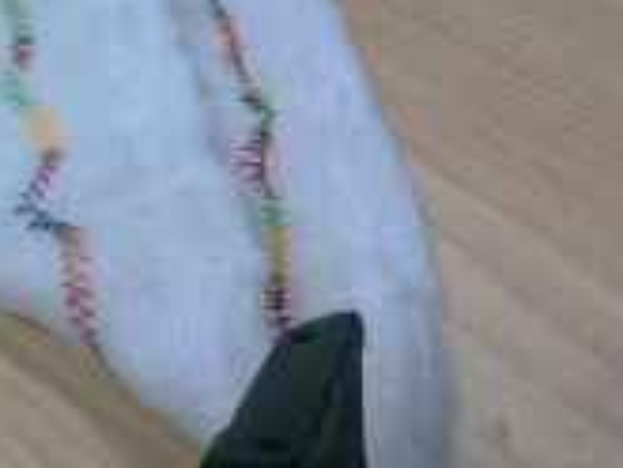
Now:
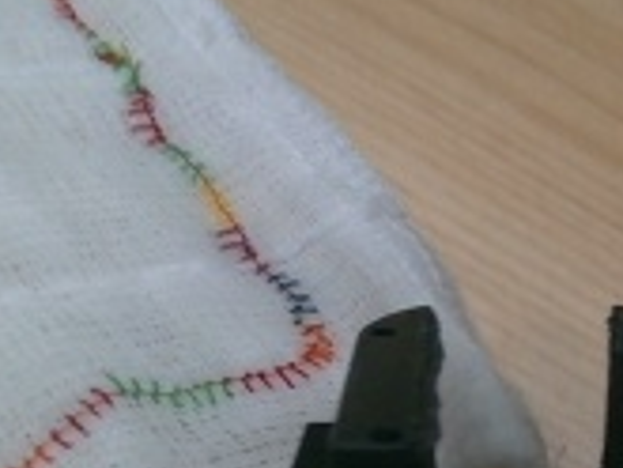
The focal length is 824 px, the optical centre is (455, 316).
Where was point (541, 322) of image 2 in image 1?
out of view
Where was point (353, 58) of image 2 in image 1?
out of view
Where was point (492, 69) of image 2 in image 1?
out of view
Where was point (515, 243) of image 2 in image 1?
[610, 75]
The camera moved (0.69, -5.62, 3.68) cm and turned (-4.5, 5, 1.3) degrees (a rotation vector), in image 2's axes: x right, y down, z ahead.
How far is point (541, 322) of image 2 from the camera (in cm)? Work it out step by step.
Match in image 1: out of view, so can't triangulate
Depth by eye ~ 13.8 cm
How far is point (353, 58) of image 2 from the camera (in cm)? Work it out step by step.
Match in image 1: out of view, so can't triangulate
Depth by eye ~ 15.9 cm
